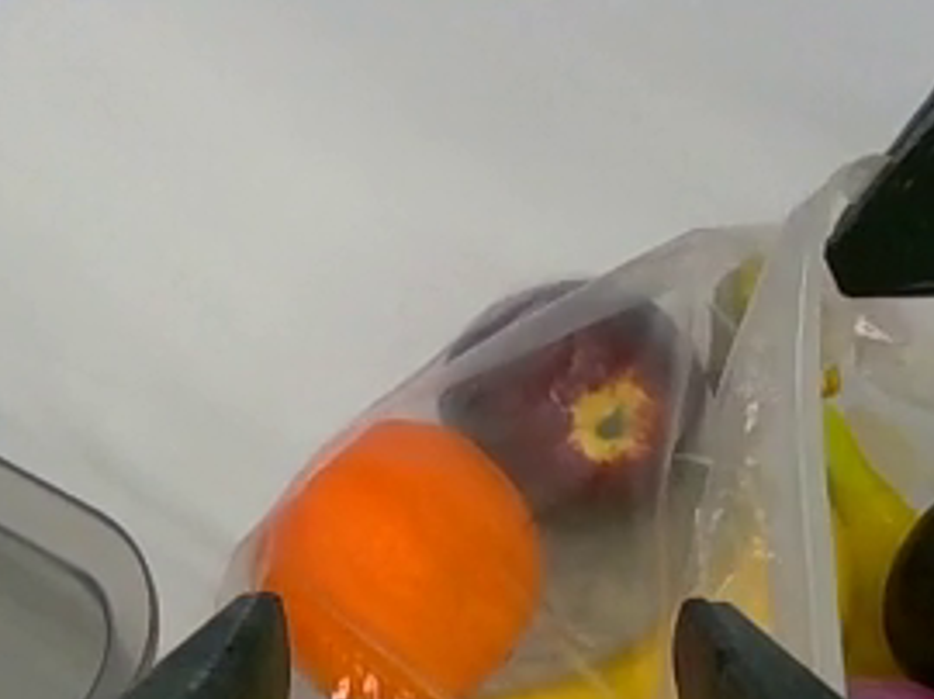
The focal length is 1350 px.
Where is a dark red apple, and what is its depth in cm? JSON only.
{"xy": [579, 416], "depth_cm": 35.2}
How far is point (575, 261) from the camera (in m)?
0.49
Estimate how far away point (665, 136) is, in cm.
51.3
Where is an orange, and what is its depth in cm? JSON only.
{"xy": [403, 558], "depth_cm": 32.8}
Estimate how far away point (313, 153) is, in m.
0.53
